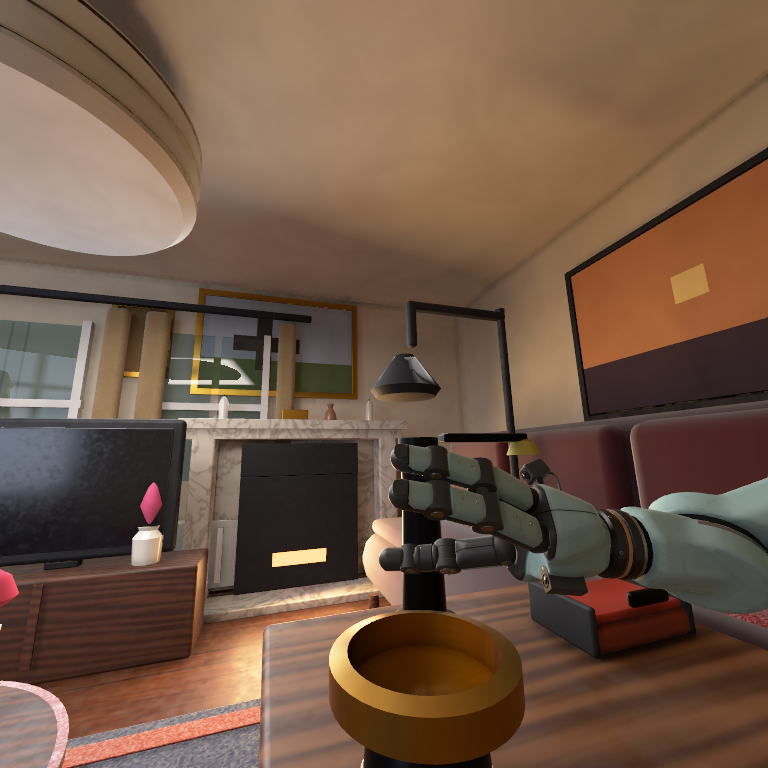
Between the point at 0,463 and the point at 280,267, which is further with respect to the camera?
the point at 280,267

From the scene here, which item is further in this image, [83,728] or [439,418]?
[439,418]

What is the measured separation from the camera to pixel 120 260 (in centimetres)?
288.0

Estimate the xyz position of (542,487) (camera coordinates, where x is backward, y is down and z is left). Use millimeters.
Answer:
(-306, 91, -139)

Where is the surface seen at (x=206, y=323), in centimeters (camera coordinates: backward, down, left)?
(-320.9, -55.5, 162.7)

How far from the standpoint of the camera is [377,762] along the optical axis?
24.1 centimetres

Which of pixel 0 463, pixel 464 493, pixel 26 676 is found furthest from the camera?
pixel 0 463

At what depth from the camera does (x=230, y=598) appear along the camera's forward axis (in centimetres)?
256.8

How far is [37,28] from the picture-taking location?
1026 mm

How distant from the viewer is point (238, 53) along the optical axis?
1.427m

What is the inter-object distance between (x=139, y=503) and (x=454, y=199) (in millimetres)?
2707

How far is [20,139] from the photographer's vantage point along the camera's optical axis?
1.234 m

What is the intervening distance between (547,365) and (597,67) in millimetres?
1747

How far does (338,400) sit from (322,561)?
1421 mm

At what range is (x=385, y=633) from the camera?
328 mm

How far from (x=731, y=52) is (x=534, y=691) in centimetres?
240.1

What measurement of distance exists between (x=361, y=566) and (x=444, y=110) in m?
3.288

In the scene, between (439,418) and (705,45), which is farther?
(439,418)

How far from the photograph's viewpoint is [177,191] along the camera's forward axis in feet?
4.934

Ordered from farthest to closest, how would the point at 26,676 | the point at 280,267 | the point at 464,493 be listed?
the point at 280,267 → the point at 26,676 → the point at 464,493

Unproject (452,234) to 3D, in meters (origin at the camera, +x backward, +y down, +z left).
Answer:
(-2.629, -1.123, -0.514)

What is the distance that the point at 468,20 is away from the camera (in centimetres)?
133.4

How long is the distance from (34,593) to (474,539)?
2.475m
